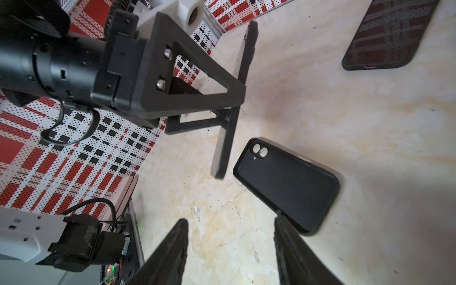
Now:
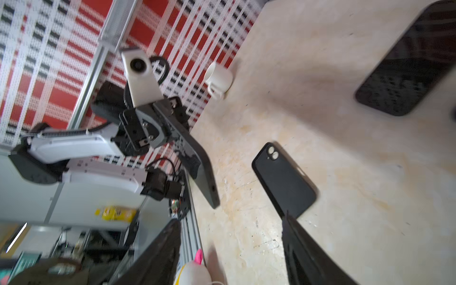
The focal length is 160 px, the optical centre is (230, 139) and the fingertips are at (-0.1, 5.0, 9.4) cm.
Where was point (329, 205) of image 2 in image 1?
[362, 187]
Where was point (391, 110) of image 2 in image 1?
[390, 64]
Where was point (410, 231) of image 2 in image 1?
out of view
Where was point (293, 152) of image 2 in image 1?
[286, 141]
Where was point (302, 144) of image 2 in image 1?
[296, 129]
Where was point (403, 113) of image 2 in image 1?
[405, 62]
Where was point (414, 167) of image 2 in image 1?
[451, 104]
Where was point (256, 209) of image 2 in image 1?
[251, 233]
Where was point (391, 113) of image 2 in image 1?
[391, 67]
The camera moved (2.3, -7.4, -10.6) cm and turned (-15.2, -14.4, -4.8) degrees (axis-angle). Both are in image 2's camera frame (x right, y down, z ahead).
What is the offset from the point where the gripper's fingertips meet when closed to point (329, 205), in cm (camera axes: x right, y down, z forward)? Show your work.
In image 1: (362, 187)
Lens distortion: small
Corrected for the turn = (362, 187) rotated by (15.2, 14.4, 4.8) degrees = (432, 165)
Shift in x = 432 − 329 = 103 px
Pixels from centre = 432 − 230 = 202 px
Depth = (focal length × move right − pixels from centre × move ahead) / shift = (160 × 2.3 − 202 × (-10.6)) / 103 = (368 − (-2141.2)) / 103 = 2509.2 / 103 = 24.4 cm
Right of the camera ≈ 15.0 cm
Down from the camera ≈ 9.5 cm
From the fingertips = (right, down, depth) − fingertips = (15.0, 9.5, 24.4) − (-0.1, 5.0, 9.4) = (15.1, 4.5, 15.0) cm
Between the fingers? no
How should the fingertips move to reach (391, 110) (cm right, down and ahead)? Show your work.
In image 1: (390, 64)
Lens distortion: small
Corrected for the turn = (390, 64) rotated by (15.2, 14.4, 4.8) degrees = (577, -24)
Shift in x = 577 − 391 = 186 px
Pixels from centre = 577 − 230 = 347 px
Depth = (focal length × move right − pixels from centre × move ahead) / shift = (160 × 2.3 − 347 × (-10.6)) / 186 = (368 − (-3678.2)) / 186 = 4046.2 / 186 = 21.8 cm
Right of the camera ≈ 22.0 cm
Down from the camera ≈ -3.6 cm
From the fingertips = (right, down, depth) − fingertips = (22.0, -3.6, 21.8) − (-0.1, 5.0, 9.4) = (22.1, -8.6, 12.4) cm
Between the fingers? no
